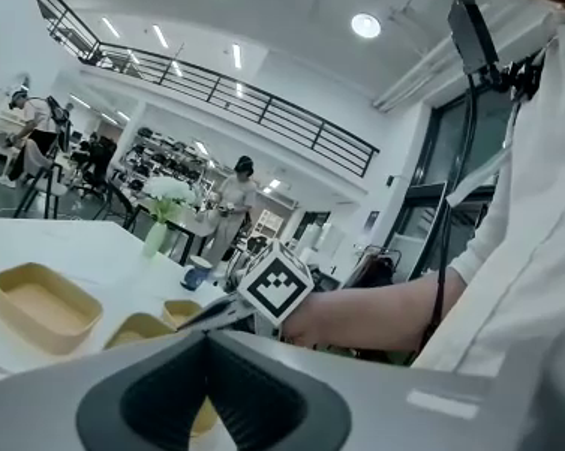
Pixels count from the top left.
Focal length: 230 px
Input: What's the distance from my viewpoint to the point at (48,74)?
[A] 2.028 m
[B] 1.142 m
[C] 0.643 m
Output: [A]
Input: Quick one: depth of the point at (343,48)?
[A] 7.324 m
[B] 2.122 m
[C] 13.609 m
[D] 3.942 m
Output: [D]
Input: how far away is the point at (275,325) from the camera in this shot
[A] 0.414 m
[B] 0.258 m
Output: [B]
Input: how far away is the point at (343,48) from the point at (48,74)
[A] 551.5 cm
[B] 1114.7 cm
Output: [A]
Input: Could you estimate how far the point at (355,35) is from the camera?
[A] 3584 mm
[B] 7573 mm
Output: [A]
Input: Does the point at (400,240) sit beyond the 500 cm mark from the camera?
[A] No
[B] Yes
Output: [A]
